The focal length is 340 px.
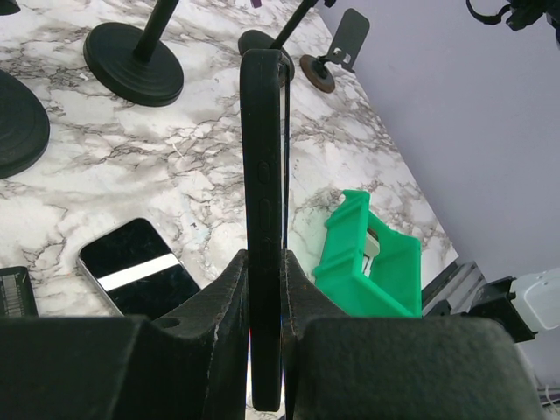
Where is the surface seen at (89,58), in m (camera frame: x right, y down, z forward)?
(-0.207, -0.167, 0.363)

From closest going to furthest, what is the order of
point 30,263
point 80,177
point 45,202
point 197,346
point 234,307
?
point 197,346 < point 234,307 < point 30,263 < point 45,202 < point 80,177

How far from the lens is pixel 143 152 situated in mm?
365

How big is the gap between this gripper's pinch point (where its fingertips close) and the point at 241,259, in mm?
23

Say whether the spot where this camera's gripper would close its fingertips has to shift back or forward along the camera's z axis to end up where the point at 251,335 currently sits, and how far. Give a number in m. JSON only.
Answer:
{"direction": "back", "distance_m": 0.029}

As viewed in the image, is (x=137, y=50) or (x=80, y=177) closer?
(x=80, y=177)

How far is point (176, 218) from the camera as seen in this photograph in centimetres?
35.6

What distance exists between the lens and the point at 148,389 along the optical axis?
0.136 feet

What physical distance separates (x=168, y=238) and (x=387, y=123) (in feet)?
2.20

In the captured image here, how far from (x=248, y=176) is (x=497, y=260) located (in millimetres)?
799

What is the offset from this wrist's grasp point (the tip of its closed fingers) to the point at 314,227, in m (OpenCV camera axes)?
(0.052, -0.001, 0.340)

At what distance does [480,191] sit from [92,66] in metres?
0.74

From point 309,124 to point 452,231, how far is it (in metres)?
0.44

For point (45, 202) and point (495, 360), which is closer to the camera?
point (495, 360)

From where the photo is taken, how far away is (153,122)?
1.282 feet

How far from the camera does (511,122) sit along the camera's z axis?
674mm

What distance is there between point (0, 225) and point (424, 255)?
636 millimetres

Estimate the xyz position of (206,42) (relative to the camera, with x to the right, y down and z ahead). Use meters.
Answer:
(-0.117, -0.264, 0.523)

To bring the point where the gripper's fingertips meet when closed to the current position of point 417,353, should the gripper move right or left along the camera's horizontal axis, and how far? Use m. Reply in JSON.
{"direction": "right", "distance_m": 0.019}

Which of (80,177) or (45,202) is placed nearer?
(45,202)

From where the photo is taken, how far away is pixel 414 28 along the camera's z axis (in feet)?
2.50

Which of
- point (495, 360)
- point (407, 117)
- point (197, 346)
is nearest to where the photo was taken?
point (495, 360)

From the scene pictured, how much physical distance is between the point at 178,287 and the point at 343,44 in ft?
1.81

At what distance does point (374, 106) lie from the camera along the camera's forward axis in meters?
0.86

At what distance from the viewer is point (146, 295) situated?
0.963 feet

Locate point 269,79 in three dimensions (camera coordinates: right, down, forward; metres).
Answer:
(-0.004, -0.038, 0.096)

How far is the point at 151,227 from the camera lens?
32.2cm
